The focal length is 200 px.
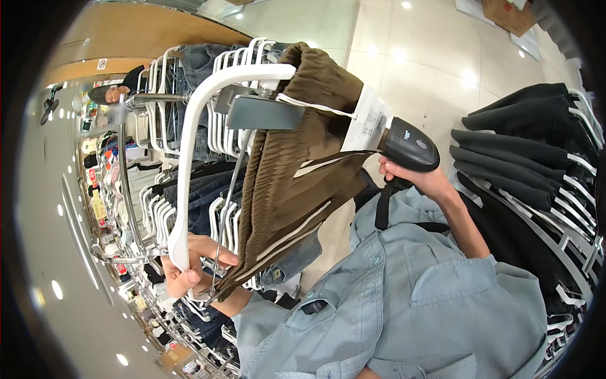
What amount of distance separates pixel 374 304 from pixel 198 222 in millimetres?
691

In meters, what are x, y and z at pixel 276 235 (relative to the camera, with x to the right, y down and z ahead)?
(-0.060, 0.065, 0.283)

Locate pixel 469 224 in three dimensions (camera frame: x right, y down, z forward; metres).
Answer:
(0.290, 0.060, 0.278)

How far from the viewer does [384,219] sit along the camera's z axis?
0.445 m

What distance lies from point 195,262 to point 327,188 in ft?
0.856

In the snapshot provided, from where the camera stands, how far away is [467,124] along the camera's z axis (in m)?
1.053

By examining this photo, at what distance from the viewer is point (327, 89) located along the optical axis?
0.129 m

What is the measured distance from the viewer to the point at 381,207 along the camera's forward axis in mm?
473

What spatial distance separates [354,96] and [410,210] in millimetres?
336

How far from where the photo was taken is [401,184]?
33.8 centimetres

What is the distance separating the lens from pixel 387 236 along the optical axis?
381 mm

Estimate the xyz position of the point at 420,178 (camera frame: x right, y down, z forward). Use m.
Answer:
(0.153, -0.021, 0.256)

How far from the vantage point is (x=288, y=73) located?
98 millimetres

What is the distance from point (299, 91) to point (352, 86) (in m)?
0.063

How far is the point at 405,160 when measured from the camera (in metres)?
0.231

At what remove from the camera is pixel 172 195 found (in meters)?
0.588

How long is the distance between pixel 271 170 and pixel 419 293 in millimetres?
215
